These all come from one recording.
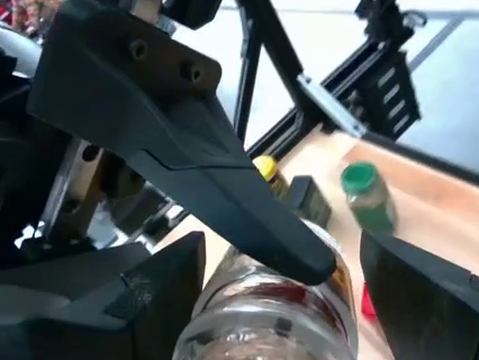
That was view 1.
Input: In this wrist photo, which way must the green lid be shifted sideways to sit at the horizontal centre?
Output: left
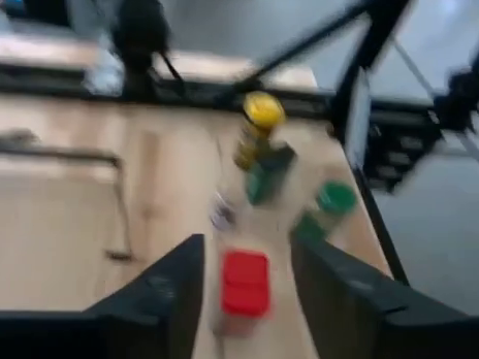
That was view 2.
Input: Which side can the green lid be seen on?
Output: right
